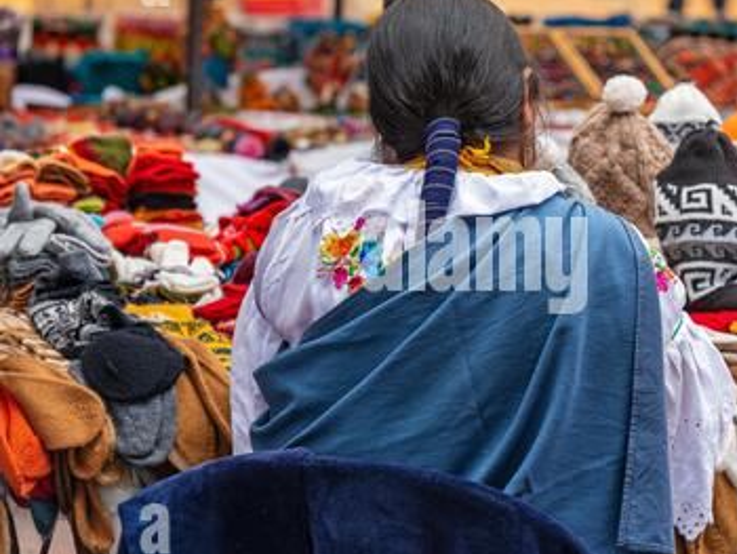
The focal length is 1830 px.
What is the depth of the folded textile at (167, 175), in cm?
395.1
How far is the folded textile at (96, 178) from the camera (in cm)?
382.6
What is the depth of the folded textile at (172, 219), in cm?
391.4
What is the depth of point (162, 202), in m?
3.936
